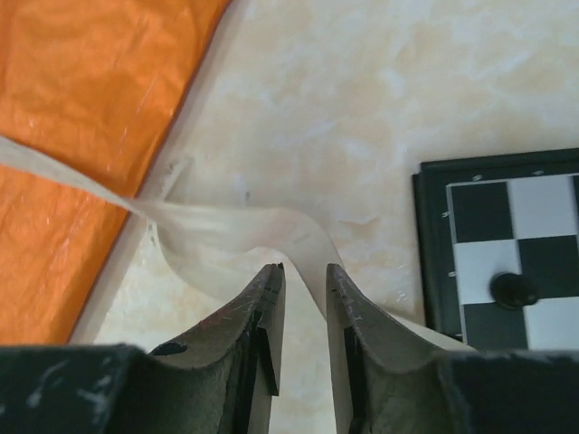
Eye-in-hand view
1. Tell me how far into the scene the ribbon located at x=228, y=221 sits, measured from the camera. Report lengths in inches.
11.4in
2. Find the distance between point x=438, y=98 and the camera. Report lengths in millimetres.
275mm
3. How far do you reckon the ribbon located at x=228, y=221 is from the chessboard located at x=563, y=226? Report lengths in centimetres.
21.7cm
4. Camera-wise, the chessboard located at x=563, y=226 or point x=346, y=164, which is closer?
the chessboard located at x=563, y=226
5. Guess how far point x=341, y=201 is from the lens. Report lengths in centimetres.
27.8cm
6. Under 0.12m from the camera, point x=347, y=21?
no
